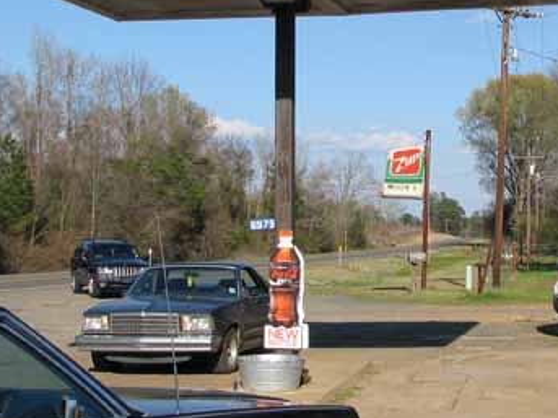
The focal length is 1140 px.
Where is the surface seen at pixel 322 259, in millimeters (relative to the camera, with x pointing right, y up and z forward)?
(2948, -3336, 76118)

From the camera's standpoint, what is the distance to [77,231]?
69.3 meters

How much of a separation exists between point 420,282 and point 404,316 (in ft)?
51.2

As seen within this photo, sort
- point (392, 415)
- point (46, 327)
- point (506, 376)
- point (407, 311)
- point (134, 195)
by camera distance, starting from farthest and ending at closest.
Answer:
point (134, 195) > point (407, 311) > point (46, 327) > point (506, 376) > point (392, 415)

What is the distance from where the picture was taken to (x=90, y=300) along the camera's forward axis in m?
32.7

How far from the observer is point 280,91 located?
43.2 ft

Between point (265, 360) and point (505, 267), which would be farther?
point (505, 267)

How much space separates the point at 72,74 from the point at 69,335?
56992 mm

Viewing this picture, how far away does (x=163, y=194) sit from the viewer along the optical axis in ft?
216

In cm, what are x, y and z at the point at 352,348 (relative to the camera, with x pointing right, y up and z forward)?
(114, -216, 1780)

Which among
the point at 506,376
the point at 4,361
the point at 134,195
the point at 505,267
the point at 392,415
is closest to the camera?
the point at 4,361

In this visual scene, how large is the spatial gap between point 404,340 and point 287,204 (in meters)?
6.98

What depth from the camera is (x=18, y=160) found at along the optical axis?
6794cm

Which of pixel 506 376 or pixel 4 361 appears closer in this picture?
pixel 4 361

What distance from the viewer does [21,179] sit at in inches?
2624

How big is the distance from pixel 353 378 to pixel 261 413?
8325 mm

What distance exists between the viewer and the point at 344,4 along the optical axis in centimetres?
1558

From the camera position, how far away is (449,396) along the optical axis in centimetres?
1244

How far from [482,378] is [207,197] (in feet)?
196

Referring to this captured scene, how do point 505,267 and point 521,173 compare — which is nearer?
point 505,267

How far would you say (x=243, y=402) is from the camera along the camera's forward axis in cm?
600

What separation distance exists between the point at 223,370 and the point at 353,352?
2.68 meters

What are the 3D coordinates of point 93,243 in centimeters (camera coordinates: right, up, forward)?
(-575, -104, 3672)
